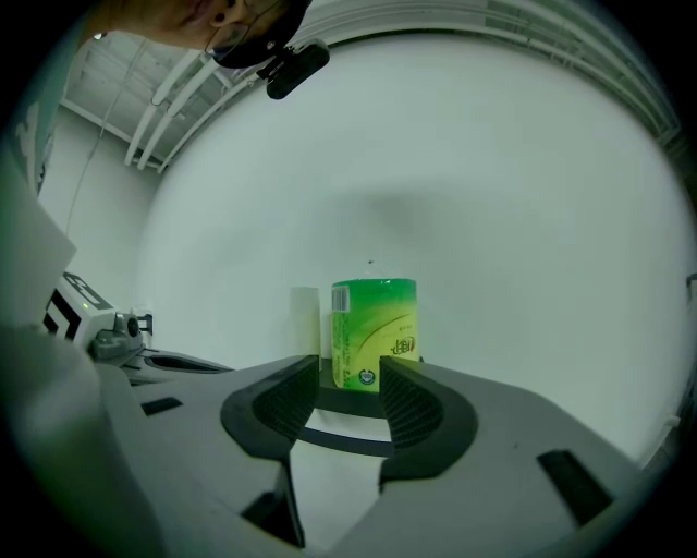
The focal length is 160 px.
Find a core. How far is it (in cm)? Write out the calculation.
Position in the image: (303, 320)
Opposite edges: (291, 322), (319, 321)
Size in pixels = √((319 - 291)² + (322 - 321)²) = 28 px
Actual size ≈ 3.1 cm
Depth = focal length × actual size / size in pixels = 160 × 3.1 / 28 = 17.7 cm
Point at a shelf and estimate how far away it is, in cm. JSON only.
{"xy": [349, 399], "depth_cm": 11.8}
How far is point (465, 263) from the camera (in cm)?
18.5
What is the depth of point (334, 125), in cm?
30.4
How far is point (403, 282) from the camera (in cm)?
13.4
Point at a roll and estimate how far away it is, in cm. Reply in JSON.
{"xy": [373, 331], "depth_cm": 12.3}
